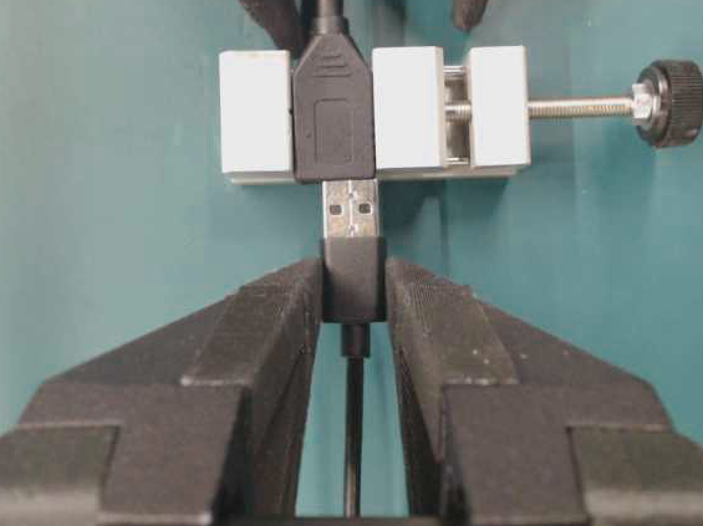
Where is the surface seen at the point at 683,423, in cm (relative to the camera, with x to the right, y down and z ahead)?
(8.3, 4.0, 20.0)

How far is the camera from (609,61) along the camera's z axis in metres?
0.204

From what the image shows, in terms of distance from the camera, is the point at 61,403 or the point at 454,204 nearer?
the point at 61,403

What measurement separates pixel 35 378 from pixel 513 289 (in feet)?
0.400

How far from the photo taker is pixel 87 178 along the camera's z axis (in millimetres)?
205

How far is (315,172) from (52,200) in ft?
0.231

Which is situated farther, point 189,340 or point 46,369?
point 46,369

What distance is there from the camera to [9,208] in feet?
0.672

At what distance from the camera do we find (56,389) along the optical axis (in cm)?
8.4

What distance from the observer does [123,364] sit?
0.092 m

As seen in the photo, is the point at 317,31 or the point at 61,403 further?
the point at 317,31

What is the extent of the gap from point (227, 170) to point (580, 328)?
9.5cm

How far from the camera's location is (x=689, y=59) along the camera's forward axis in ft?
0.670

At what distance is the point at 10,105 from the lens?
20.6 centimetres

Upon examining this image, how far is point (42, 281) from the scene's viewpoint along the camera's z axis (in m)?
0.204

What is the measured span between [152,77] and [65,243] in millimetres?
47

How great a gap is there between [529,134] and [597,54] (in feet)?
0.087

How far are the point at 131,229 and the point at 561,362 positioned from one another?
13.8 cm

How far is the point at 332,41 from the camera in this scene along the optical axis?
7.42 inches

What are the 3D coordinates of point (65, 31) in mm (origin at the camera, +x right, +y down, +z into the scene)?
(-72, -59, 206)

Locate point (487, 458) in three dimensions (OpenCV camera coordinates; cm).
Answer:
(1.3, 1.8, 7.5)
